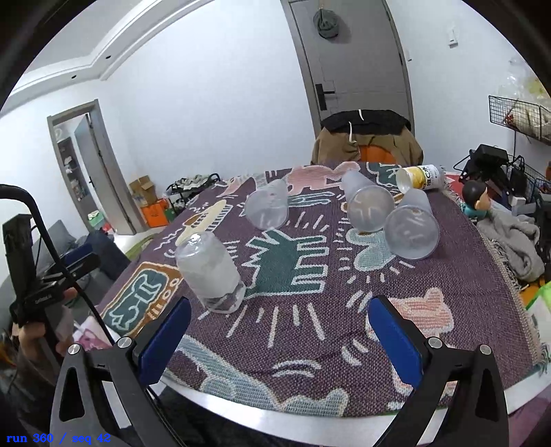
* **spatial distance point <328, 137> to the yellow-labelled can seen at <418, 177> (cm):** 77
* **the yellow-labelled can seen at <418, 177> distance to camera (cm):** 40
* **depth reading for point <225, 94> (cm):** 159
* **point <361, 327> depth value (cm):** 22
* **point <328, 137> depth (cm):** 104
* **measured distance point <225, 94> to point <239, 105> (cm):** 19
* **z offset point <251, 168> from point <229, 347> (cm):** 177
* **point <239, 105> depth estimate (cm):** 165
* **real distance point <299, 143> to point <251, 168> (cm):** 53
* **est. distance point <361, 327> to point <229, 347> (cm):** 16
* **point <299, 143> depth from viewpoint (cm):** 176
